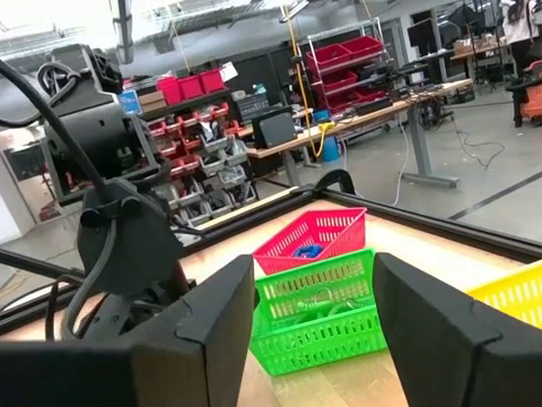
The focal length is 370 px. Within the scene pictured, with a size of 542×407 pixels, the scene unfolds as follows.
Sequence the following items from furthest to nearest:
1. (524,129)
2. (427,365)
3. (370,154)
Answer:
(370,154) → (524,129) → (427,365)

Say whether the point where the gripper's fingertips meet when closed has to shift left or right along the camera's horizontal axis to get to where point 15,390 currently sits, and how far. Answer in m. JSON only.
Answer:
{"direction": "left", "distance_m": 0.038}

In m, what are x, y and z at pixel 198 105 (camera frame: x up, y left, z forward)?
(0.609, 0.454, 2.279)

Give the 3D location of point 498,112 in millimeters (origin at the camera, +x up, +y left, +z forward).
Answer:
(1140, -2854, 4498)

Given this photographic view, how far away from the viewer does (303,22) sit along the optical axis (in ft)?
16.378

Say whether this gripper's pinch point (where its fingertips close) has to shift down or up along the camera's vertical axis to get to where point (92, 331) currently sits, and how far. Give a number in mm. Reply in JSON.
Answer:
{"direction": "down", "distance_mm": 79}

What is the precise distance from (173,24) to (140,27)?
0.401 meters

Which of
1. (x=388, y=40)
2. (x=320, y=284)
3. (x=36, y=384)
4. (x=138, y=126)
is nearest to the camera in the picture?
(x=36, y=384)

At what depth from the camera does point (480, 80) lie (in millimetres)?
5448

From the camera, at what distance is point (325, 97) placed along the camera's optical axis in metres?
5.016

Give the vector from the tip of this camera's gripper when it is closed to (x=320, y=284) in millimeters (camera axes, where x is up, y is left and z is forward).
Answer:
(-75, -45, 316)

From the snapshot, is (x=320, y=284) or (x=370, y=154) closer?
(x=320, y=284)

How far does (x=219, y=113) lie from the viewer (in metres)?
2.313

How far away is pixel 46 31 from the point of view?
404.4cm

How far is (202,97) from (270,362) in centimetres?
211.5

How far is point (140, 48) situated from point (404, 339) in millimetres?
5239

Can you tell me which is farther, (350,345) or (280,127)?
(280,127)

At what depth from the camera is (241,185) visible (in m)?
2.410

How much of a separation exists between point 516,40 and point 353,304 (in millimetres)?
4603

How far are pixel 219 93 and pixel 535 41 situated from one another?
353.5 centimetres

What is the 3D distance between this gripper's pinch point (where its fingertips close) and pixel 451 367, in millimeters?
50

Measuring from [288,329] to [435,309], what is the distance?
277 mm

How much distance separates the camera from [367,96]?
17.027ft

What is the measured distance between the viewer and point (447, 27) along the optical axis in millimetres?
4913

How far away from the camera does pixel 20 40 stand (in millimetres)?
4059

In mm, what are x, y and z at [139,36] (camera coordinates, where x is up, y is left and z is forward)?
(2077, 1641, 4549)
